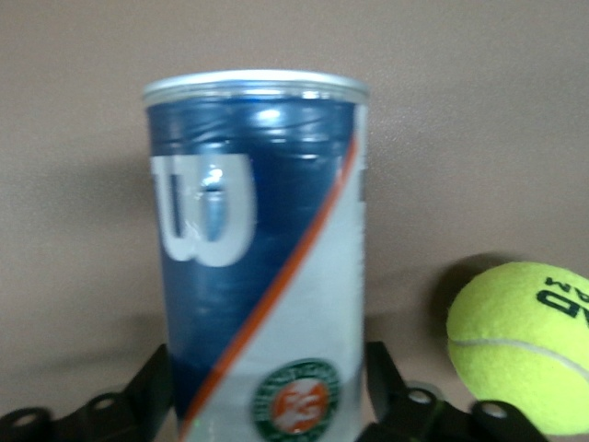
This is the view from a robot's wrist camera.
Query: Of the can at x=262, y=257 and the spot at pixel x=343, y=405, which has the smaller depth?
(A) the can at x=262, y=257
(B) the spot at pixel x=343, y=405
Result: (A) the can at x=262, y=257
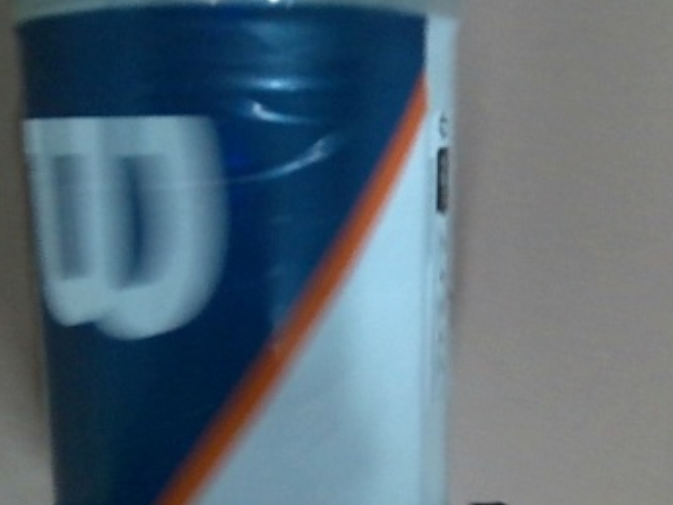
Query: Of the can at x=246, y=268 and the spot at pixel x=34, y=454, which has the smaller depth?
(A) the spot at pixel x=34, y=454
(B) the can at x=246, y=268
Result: (B) the can at x=246, y=268
